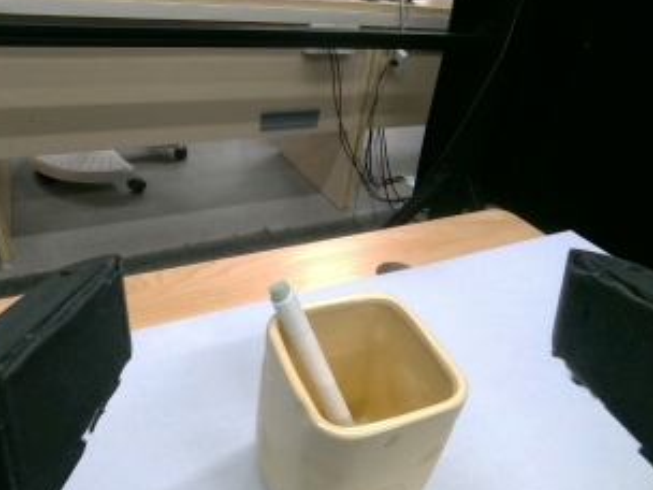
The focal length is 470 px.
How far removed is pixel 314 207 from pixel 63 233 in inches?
35.61

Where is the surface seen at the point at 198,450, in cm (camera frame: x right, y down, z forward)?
(-8.0, 12.9, 28.8)

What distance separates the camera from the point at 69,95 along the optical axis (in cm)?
117.5

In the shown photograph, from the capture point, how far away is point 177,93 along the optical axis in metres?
1.319

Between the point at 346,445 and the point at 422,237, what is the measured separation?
16.51 inches

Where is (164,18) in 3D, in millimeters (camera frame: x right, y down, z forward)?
(-415, -580, 1159)

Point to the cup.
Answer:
[359,413]

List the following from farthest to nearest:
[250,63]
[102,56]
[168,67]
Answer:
[250,63] > [168,67] > [102,56]

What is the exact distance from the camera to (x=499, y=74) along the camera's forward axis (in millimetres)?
1381

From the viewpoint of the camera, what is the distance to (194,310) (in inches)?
16.36

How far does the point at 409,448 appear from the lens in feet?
0.688

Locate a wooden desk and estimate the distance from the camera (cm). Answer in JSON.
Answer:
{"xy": [160, 82], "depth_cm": 127.5}

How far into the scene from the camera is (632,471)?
1.072ft

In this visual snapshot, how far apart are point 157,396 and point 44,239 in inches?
53.92

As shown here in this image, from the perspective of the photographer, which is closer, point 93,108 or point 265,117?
point 93,108

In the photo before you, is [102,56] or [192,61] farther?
[192,61]

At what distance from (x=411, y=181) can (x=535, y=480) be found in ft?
6.062

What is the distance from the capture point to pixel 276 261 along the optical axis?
1.644 feet

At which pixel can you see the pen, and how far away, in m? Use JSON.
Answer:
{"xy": [310, 349], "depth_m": 0.236}

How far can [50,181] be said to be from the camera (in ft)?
5.643
